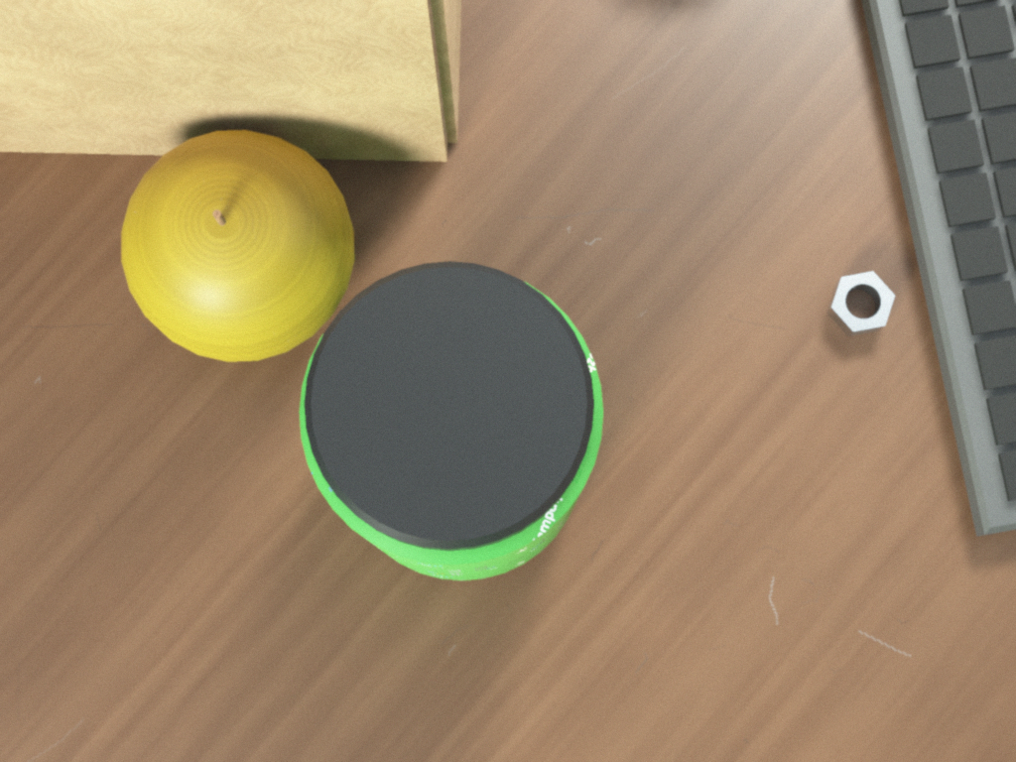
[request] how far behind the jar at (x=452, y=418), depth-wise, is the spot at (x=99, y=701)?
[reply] 0.137 meters
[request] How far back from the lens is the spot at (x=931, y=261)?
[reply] 0.608 meters
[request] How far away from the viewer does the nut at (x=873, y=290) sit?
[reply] 0.613 meters
